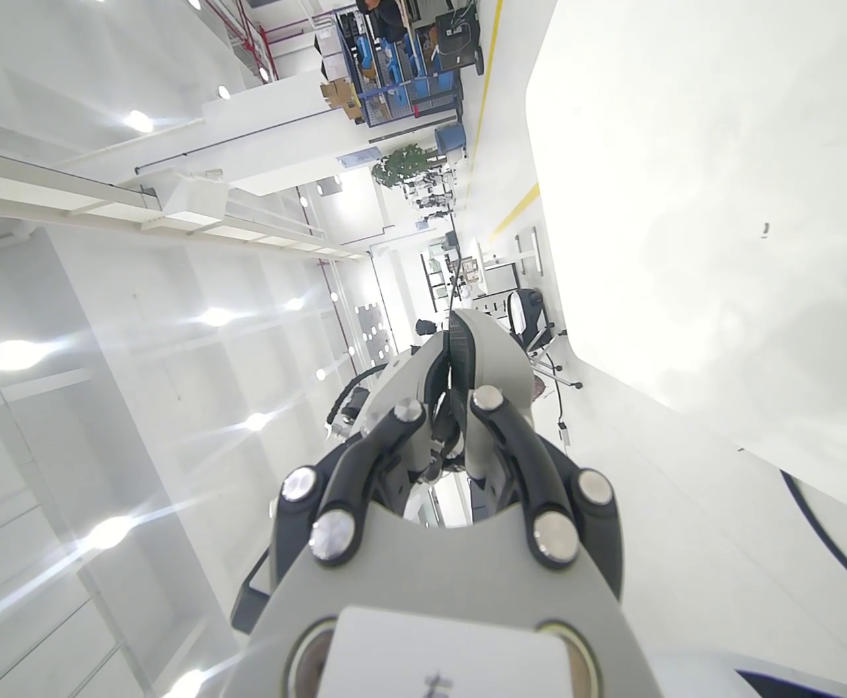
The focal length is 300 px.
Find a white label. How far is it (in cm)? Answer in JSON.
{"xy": [380, 653], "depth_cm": 4.4}
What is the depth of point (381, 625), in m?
0.046
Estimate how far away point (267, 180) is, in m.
4.953
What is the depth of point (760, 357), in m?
0.250
